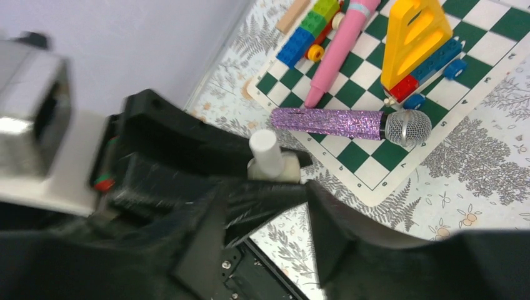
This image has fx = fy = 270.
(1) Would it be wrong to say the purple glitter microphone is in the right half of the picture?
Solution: no
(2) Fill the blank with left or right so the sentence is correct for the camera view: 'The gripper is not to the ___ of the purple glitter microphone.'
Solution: right
